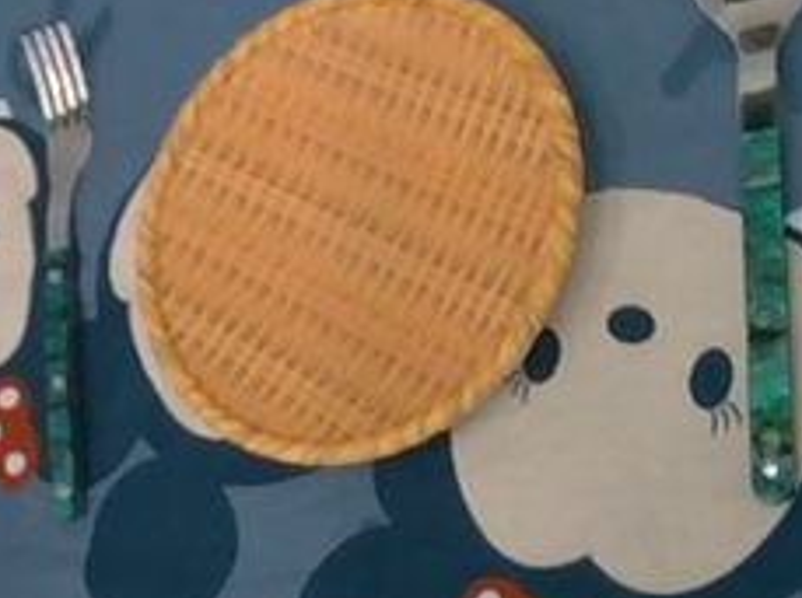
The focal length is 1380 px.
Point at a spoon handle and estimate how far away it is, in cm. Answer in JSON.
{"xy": [761, 110], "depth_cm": 42.8}
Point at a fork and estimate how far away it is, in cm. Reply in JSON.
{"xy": [54, 61], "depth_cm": 61.4}
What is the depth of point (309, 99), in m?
0.521
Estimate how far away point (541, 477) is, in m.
0.457
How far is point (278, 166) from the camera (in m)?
0.527
